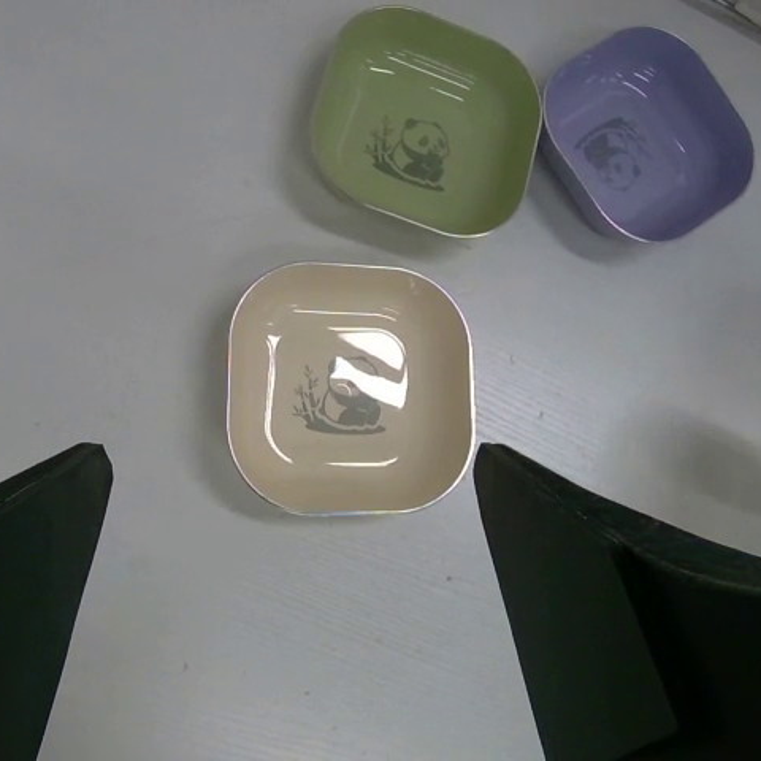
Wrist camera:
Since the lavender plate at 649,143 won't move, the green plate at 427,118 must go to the right in the image to meet it.
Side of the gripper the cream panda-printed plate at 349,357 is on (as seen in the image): right
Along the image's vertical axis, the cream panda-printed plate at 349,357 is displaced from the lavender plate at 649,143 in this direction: down.
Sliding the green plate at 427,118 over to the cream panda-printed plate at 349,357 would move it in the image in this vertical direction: down.
